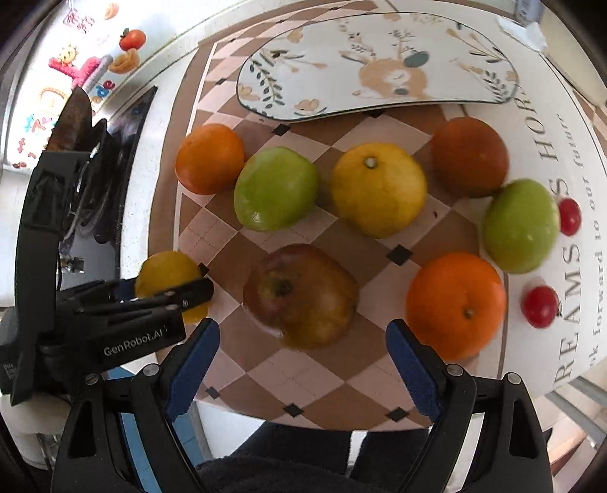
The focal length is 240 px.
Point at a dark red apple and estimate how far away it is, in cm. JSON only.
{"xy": [298, 295], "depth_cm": 11.5}
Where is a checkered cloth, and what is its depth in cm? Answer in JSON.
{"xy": [346, 385], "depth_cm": 14.9}
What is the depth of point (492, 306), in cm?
8.7
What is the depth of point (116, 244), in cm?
25.3
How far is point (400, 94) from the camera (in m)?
0.14
